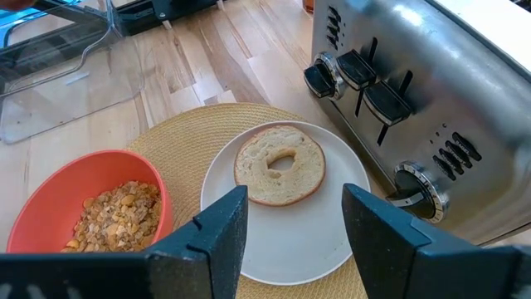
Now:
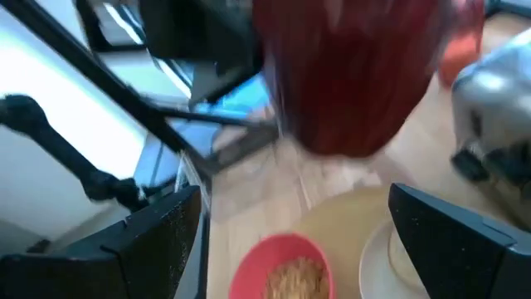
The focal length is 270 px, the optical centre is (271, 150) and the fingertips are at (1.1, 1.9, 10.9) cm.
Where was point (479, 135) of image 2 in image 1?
[334, 47]
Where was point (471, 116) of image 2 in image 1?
[329, 19]
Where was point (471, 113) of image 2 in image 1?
[329, 14]
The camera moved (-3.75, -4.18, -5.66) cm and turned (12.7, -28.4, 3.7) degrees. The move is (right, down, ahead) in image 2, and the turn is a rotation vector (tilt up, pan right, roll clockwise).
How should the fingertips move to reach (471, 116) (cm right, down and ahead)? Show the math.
Match in image 1: (329, 19)
Lens distortion: small
Without the rotation = (329, 19) rotated by (-12.7, 28.4, -3.7) degrees = (478, 56)
Shift in y = 56 - 116 = -60 px
Pixels from centre = 56 - 150 = -94 px
Depth = (focal length * move down - pixels from centre * move ahead) / shift = (270 * (-4.18) - (-94) * (-5.66)) / (-60) = (-1128.6 - 532.04) / (-60) = -1660.64 / (-60) = 27.7 cm
Right of the camera ~ 20.8 cm
Down from the camera ~ -3.5 cm
Offset = (right, down, depth) - fingertips = (20.8, -3.5, 27.7) - (1.1, 1.9, 10.9) = (19.7, -5.4, 16.8) cm
Is that point where the fingertips would close? no
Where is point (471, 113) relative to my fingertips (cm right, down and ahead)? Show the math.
Match in image 1: (329, 14)
Lens distortion: small
Without the rotation = (329, 14) rotated by (-12.7, 28.4, -3.7) degrees = (477, 51)
Shift in y = 51 - 113 = -62 px
Pixels from centre = 51 - 150 = -99 px
Depth = (focal length * move down - pixels from centre * move ahead) / shift = (270 * (-4.18) - (-99) * (-5.66)) / (-62) = (-1128.6 - 560.34) / (-62) = -1688.94 / (-62) = 27.2 cm
Right of the camera ~ 20.4 cm
Down from the camera ~ -3.8 cm
Offset = (right, down, depth) - fingertips = (20.4, -3.8, 27.2) - (1.1, 1.9, 10.9) = (19.3, -5.7, 16.3) cm
Is that point where the fingertips would close? no
